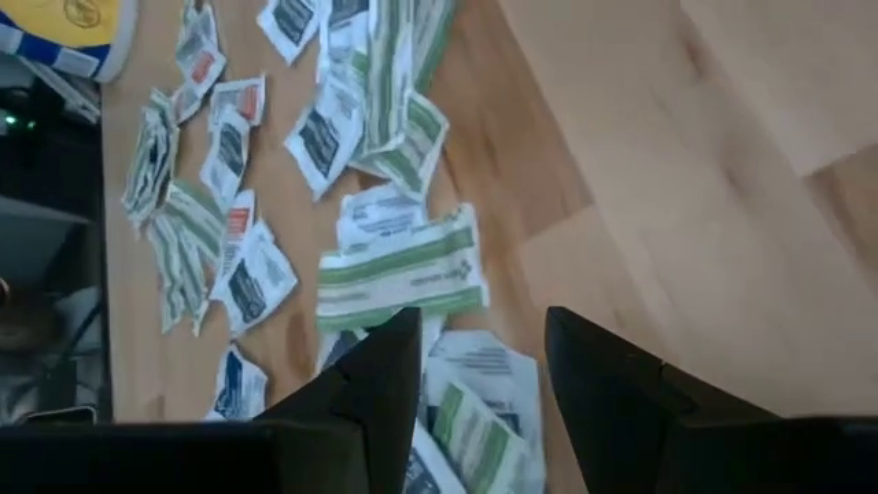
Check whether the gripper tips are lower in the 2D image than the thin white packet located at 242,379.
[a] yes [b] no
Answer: b
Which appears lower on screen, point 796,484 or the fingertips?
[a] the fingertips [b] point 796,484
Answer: b
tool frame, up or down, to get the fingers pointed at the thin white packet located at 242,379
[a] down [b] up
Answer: a
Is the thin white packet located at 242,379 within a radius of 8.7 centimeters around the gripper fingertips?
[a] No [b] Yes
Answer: a
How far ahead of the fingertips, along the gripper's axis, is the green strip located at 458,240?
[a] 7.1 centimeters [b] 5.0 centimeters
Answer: b
